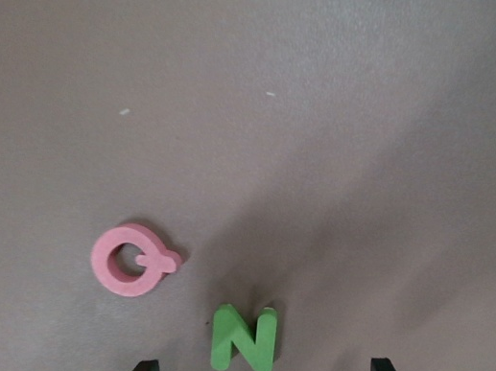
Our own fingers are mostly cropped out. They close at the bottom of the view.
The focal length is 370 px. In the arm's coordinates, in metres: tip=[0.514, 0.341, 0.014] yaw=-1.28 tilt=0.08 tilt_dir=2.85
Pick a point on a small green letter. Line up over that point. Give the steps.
Small green letter: pixel (231, 330)
Going straight down, the gripper lands at: (267, 352)
Gap right in the picture: about -0.016 m
Gap up in the picture: about 0.011 m
Picture right, in the arm's axes = (cos(yaw), sin(yaw)) = (cos(-1.28), sin(-1.28)) = (0.287, -0.958)
Picture up, in the arm's axes = (-sin(yaw), cos(yaw)) = (0.958, 0.287)
Move = gap right * picture right + gap up * picture up = -0.016 * (0.287, -0.958) + 0.011 * (0.958, 0.287) = (0.006, 0.018) m
Goal = tip + move = (0.514, 0.341) + (0.006, 0.018) = (0.520, 0.359) m
Distance to move = sqrt(0.006^2 + 0.018^2) = 0.019 m
Lined up already (within 0.02 m)? 0.019 < 0.02, so yes
